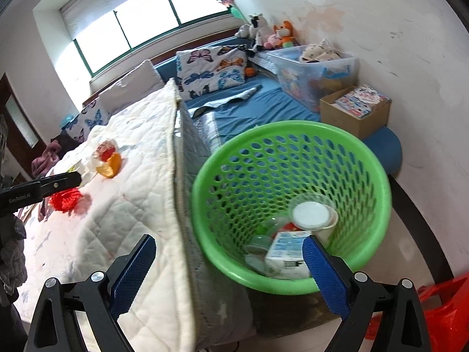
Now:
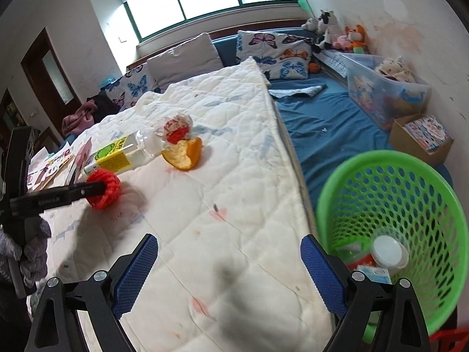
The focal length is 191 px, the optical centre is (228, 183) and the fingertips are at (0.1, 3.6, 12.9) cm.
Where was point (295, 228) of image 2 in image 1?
[163, 194]
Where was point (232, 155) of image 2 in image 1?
[138, 159]
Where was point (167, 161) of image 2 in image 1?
[101, 174]
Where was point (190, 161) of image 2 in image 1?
[112, 170]
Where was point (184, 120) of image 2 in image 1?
[110, 143]
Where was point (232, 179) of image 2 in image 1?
[134, 174]
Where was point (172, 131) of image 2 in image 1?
[102, 152]
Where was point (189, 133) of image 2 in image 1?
[116, 152]
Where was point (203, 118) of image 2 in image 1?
[128, 139]
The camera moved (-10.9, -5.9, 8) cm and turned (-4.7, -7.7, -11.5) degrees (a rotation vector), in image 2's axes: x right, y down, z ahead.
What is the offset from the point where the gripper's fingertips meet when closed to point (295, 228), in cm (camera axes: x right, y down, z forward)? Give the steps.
Match in image 1: (163, 194)
Lens distortion: too large to triangulate
Depth by eye ≈ 15.8 cm
Right of the camera ≈ 5.9 cm
Down from the camera ≈ 3.9 cm
Offset = (right, down, depth) - fingertips = (5.9, 3.9, 15.8) - (0.1, 3.6, 12.9) = (5.8, 0.3, 2.9) cm
Between the fingers? no
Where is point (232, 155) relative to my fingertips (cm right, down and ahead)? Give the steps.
Match in image 1: (138, 159)
Lens distortion: too large to triangulate
Depth by eye ≈ 24.4 cm
Right of the camera = (x - centre x) × depth / focal length = (232 - 228) × 24.4 / 191 = 0.5 cm
Down from the camera = (y - centre y) × depth / focal length = (155 - 183) × 24.4 / 191 = -3.6 cm
Offset = (right, down, depth) - fingertips = (0.5, -3.6, 24.4) - (0.1, 3.6, 12.9) = (0.4, -7.2, 11.5) cm
Between the fingers? no
